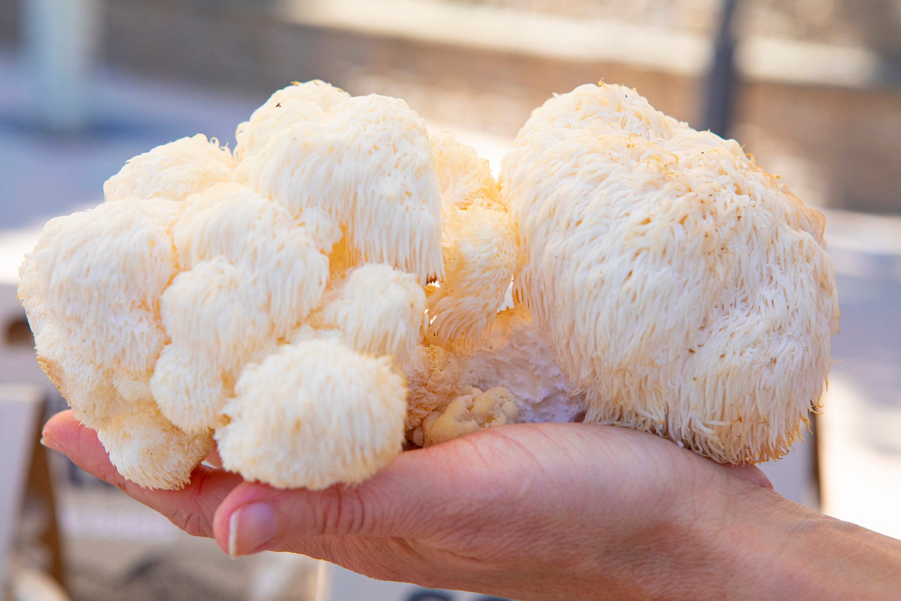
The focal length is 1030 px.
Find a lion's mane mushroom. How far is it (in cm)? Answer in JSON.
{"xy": [671, 274], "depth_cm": 24.2}
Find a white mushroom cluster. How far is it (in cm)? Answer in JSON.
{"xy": [415, 289], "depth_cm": 23.1}
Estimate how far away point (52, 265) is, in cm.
22.5
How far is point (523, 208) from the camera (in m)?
0.258
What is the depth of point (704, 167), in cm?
25.7
